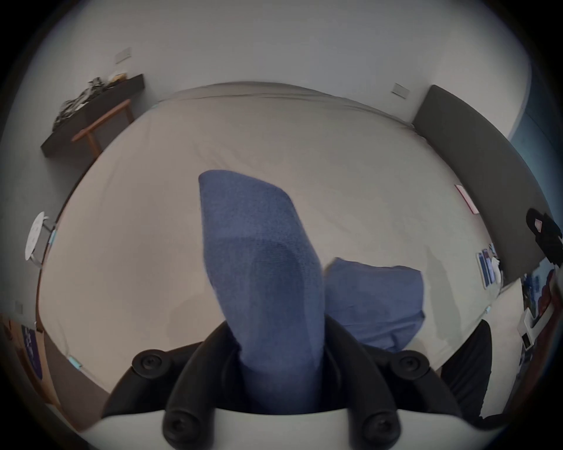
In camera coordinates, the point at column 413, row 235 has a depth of 33.5 centimetres.
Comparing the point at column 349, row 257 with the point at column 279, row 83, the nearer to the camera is the point at column 349, row 257.
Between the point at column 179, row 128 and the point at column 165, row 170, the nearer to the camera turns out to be the point at column 165, row 170.
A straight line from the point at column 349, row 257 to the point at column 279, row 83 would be 120.4 centimetres long.
